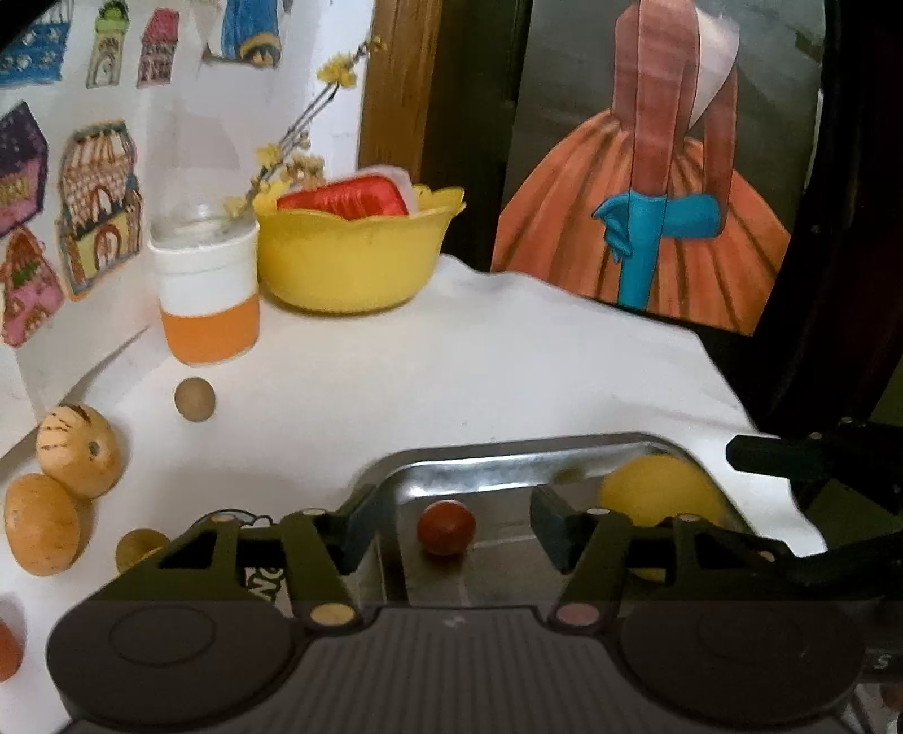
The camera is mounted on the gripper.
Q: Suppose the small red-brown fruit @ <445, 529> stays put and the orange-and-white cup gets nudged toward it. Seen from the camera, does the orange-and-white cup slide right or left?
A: right
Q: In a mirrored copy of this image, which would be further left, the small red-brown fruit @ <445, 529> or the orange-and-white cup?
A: the small red-brown fruit
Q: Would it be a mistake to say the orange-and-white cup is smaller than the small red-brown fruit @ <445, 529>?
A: yes
